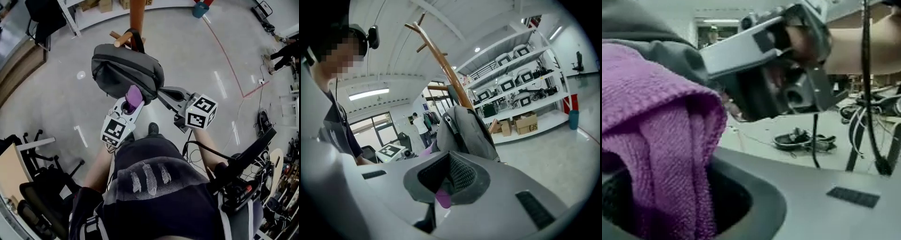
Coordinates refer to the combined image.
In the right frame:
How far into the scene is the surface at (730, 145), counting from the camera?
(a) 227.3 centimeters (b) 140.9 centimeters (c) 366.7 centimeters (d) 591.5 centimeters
(a)
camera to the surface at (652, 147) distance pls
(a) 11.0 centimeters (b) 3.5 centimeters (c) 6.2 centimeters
(c)
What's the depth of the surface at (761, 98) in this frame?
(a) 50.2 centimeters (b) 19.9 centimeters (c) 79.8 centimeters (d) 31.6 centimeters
(b)
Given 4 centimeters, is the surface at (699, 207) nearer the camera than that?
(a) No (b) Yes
(a)
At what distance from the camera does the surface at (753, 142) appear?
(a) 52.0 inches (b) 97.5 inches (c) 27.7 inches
(b)
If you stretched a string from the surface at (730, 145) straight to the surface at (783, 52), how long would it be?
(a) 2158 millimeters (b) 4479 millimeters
(a)
